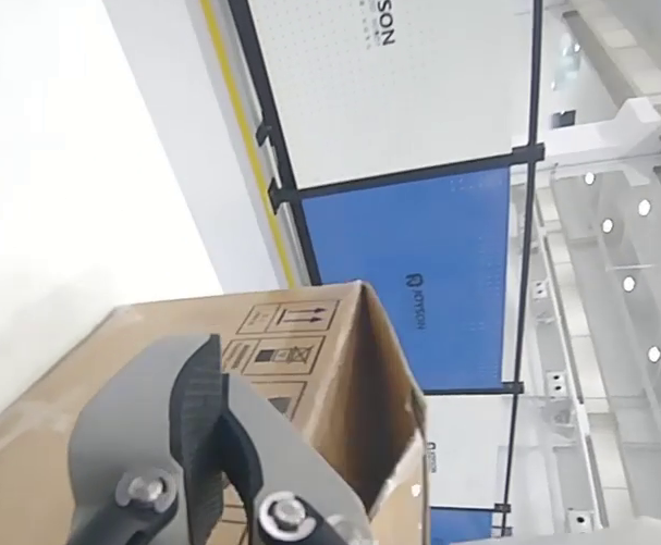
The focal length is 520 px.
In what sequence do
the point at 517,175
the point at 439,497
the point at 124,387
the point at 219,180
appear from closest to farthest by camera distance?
the point at 124,387
the point at 219,180
the point at 517,175
the point at 439,497

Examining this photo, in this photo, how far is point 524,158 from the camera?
7.992 feet

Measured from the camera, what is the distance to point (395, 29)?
2179mm

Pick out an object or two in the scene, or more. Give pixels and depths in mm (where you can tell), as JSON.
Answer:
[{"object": "cardboard box", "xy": [21, 498]}, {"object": "white wall panel", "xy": [379, 104], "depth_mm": 2351}, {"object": "blue panel", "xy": [379, 236], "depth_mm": 2728}]

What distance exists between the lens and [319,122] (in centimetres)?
242.2

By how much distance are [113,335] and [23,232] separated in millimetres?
75

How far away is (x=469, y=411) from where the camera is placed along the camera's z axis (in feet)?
11.049

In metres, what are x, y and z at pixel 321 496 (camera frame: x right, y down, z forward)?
(-0.001, 0.040, 0.090)

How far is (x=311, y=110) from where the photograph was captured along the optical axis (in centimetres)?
239.0

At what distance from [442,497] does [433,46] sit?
3095mm

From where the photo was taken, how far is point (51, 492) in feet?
0.578

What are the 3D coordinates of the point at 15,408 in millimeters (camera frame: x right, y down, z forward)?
(-156, 65, 231)

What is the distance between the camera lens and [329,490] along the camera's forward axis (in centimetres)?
9.2

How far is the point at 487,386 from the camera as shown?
10.626 ft

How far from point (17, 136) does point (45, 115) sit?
0.094 ft

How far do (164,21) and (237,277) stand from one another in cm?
91.9

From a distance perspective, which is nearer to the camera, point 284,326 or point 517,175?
point 284,326

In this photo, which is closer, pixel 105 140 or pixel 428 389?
pixel 105 140
